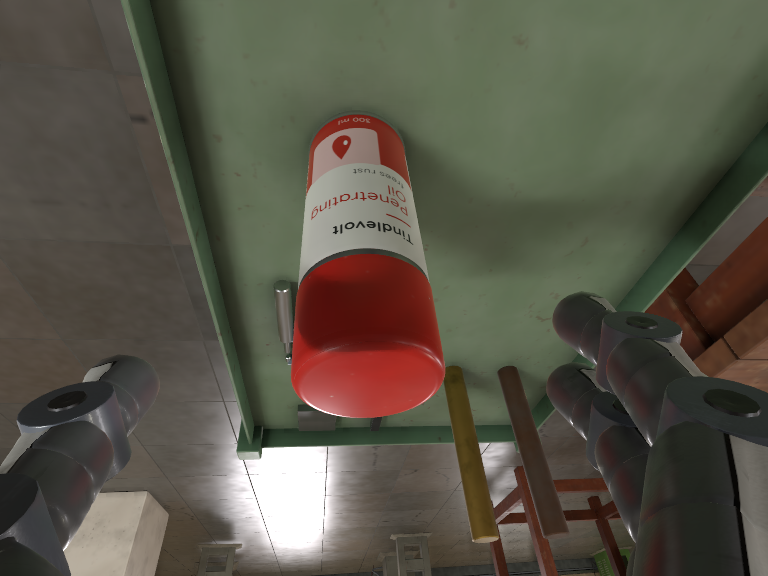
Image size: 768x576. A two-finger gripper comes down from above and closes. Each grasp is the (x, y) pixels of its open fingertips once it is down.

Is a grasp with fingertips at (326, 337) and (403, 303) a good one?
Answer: No

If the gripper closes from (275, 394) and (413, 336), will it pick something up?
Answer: No

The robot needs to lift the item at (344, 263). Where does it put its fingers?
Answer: [[271, 329], [458, 319]]

